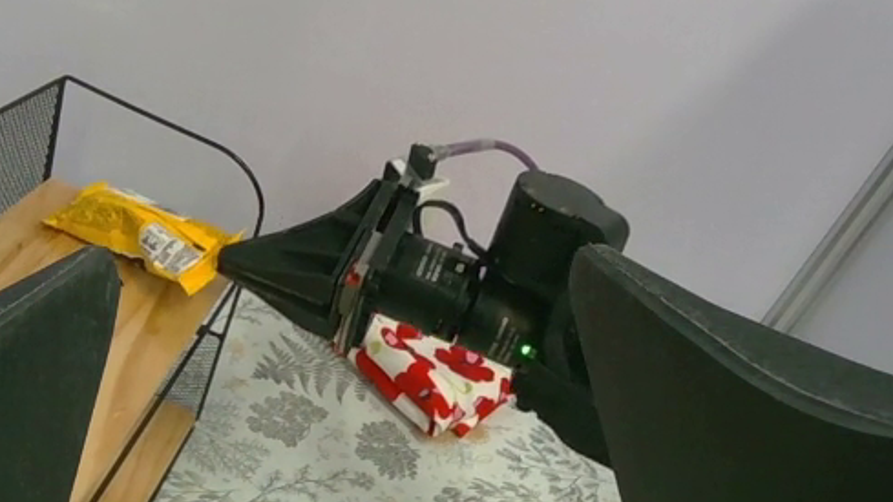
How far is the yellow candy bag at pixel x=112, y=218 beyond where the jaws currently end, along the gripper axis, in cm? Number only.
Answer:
20.9
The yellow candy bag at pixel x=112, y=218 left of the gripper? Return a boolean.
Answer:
true
